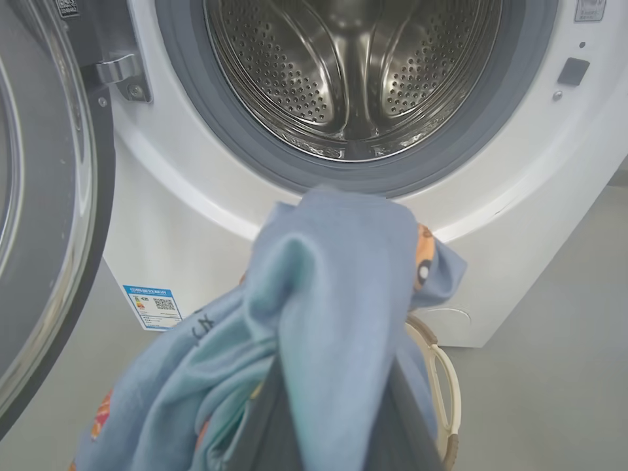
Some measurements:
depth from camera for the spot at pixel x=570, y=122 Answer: 27.7 cm
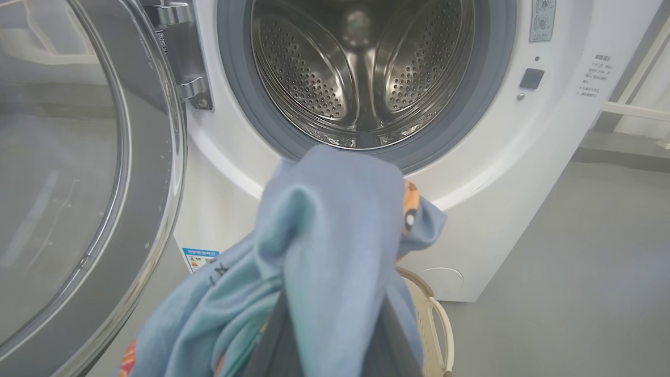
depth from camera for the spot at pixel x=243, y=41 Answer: 28.7 cm
